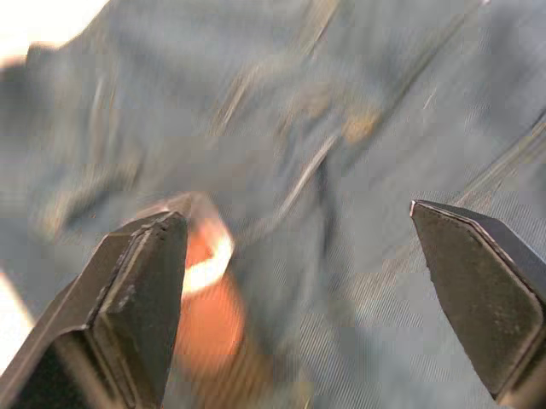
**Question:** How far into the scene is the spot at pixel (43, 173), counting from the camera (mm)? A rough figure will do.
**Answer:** around 192 mm

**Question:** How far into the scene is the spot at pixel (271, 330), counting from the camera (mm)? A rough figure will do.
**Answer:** around 150 mm

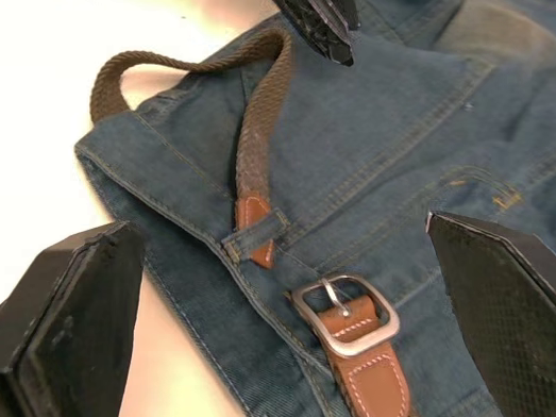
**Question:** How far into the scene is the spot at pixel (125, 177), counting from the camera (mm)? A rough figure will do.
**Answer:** around 198 mm

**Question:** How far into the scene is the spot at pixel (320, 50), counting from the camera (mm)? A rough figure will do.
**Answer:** around 241 mm

